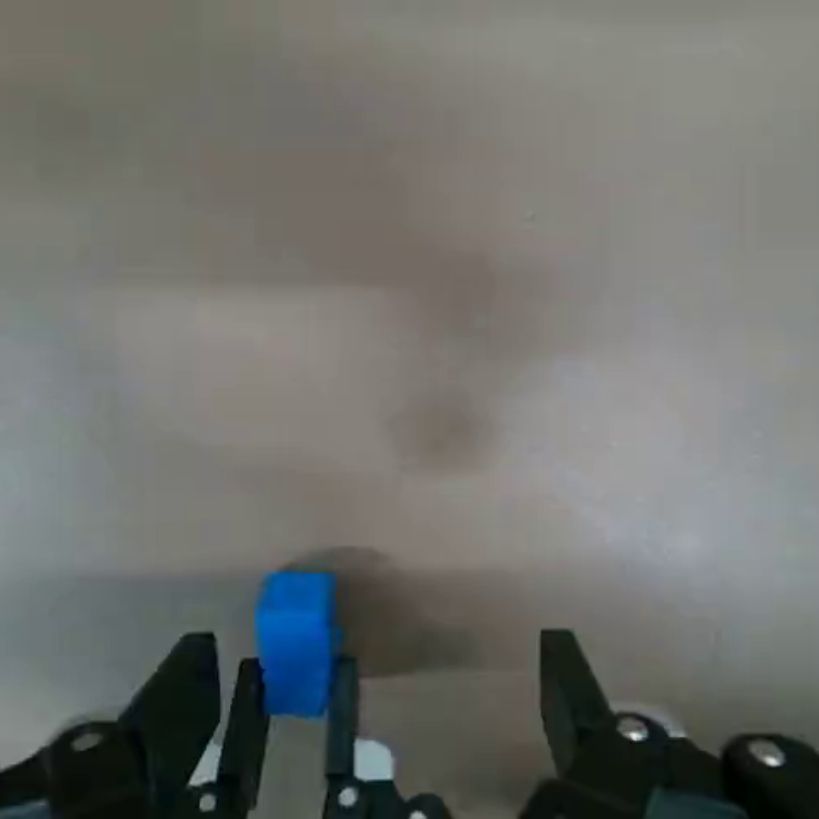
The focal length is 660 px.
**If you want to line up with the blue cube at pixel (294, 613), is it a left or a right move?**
left

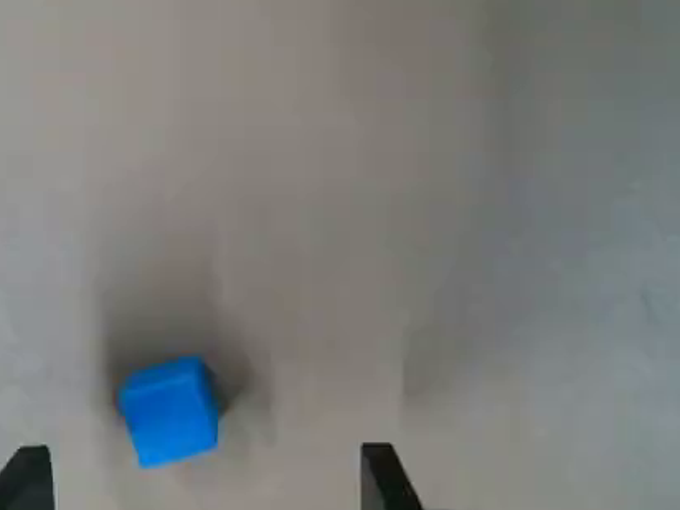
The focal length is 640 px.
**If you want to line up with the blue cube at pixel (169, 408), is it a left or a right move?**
left

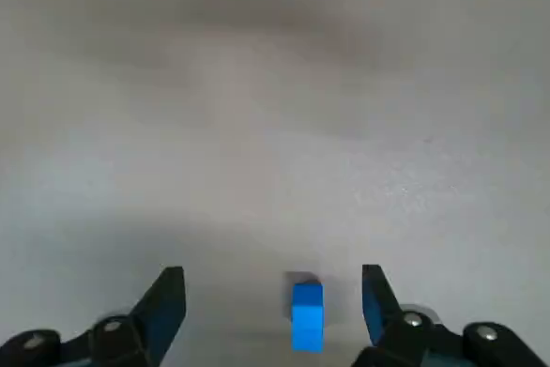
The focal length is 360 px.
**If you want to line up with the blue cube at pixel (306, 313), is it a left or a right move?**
right

